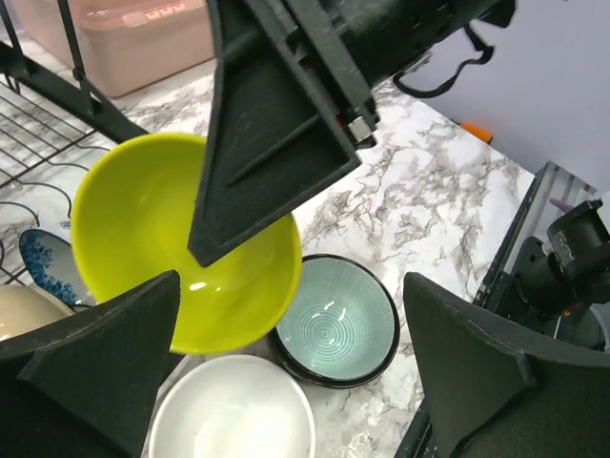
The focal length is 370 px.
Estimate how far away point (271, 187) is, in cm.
15.4
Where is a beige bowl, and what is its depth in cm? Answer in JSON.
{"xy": [29, 307], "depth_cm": 23.1}
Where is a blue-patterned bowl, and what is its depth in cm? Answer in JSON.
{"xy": [45, 252], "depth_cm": 29.8}
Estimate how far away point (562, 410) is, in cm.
5.7
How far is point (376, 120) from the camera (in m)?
0.159
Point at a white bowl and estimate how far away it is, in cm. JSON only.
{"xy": [238, 407], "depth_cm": 32.5}
